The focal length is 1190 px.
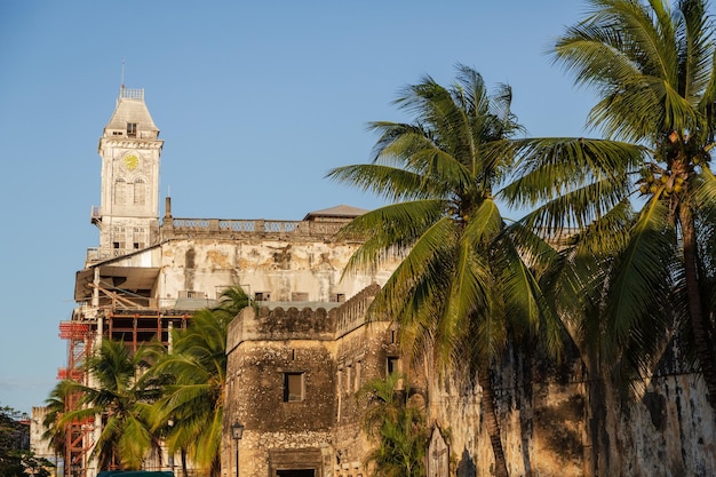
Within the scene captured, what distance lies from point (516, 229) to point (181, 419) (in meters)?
22.8

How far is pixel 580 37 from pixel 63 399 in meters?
54.8

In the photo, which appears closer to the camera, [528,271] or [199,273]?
[528,271]

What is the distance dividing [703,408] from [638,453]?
2.24 meters

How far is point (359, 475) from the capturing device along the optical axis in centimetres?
3216

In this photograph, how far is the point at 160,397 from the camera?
46.3 m

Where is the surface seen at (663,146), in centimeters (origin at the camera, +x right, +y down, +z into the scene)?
(439, -131, 1700)

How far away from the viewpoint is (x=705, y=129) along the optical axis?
54.3ft

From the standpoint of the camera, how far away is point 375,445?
101ft

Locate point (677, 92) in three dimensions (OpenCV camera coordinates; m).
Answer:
(4.64, -2.13, 17.22)

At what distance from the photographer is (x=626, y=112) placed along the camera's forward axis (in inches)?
678

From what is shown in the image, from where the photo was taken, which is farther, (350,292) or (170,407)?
(350,292)

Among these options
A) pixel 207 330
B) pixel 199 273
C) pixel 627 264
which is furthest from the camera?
pixel 199 273

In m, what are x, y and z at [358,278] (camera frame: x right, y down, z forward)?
(0.03, 2.07, 61.44)

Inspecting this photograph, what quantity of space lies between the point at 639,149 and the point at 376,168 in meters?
6.74

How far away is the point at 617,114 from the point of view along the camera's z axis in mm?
17359

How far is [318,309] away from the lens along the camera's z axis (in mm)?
36938

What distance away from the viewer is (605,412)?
902 inches

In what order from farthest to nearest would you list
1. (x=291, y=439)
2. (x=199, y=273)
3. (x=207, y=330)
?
(x=199, y=273) → (x=207, y=330) → (x=291, y=439)

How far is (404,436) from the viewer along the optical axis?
29344 millimetres

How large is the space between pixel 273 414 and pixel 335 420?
1.87 metres

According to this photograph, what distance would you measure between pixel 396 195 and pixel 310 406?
46.6ft

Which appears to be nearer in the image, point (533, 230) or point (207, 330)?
point (533, 230)
